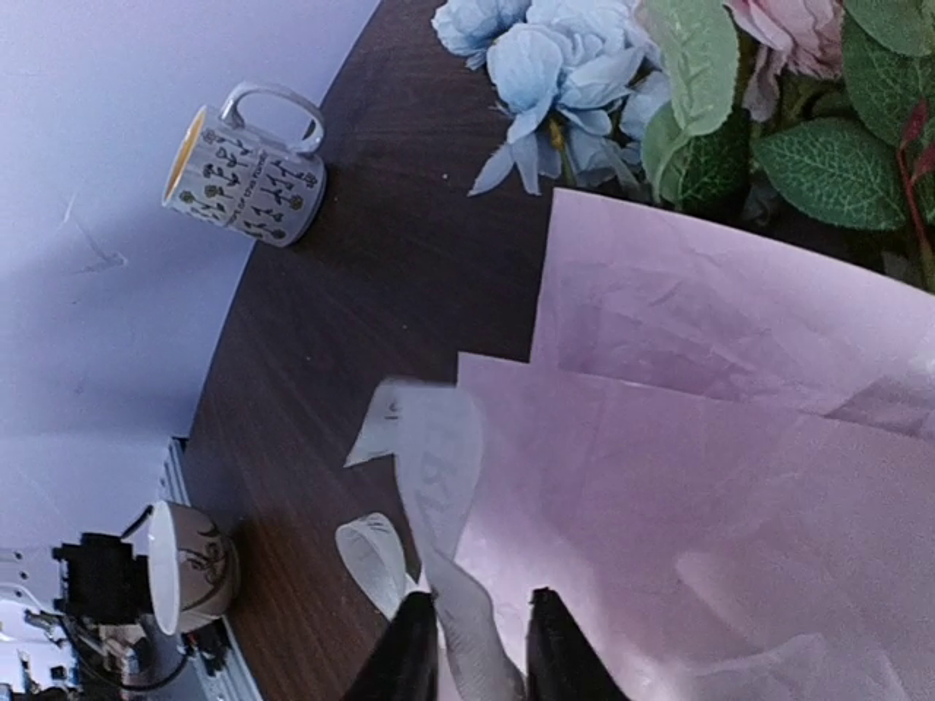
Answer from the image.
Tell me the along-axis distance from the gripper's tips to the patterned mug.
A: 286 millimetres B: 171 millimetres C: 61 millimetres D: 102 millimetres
A
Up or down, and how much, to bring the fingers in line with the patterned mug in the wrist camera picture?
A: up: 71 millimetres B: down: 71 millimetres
A
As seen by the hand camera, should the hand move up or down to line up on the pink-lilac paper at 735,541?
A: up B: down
A
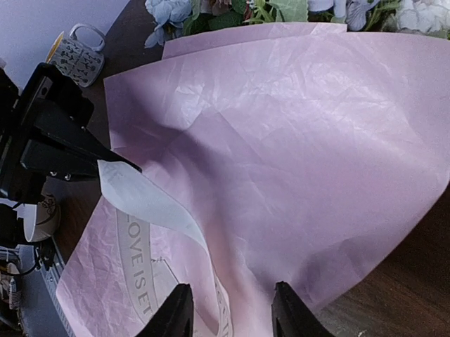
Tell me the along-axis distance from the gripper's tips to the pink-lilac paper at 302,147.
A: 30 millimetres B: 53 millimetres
B
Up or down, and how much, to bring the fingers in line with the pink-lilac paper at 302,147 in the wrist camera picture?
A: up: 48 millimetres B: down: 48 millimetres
A
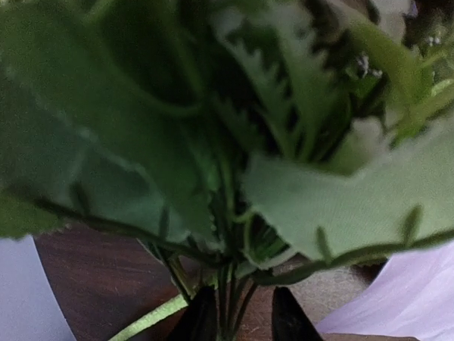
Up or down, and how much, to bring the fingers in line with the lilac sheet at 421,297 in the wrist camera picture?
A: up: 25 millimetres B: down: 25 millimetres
B
